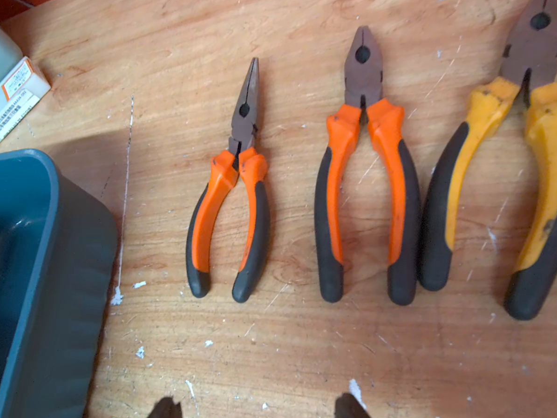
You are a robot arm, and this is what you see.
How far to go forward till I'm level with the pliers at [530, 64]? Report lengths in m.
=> About 0.122 meters
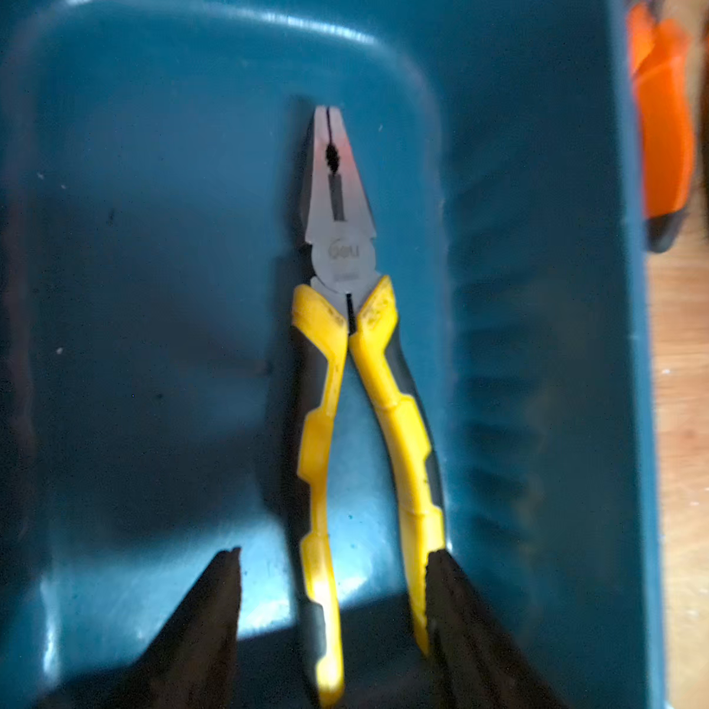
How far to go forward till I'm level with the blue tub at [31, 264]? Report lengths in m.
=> About 0.046 meters
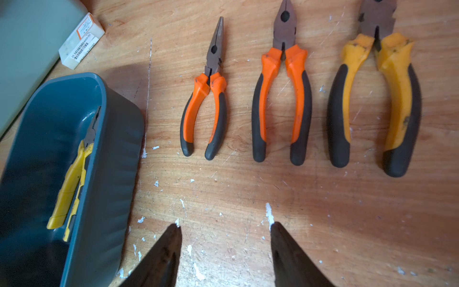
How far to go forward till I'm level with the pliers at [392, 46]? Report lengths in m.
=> About 0.086 meters
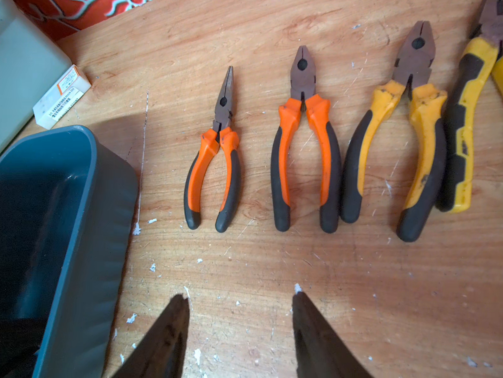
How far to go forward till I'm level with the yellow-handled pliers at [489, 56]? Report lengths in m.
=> About 0.112 meters
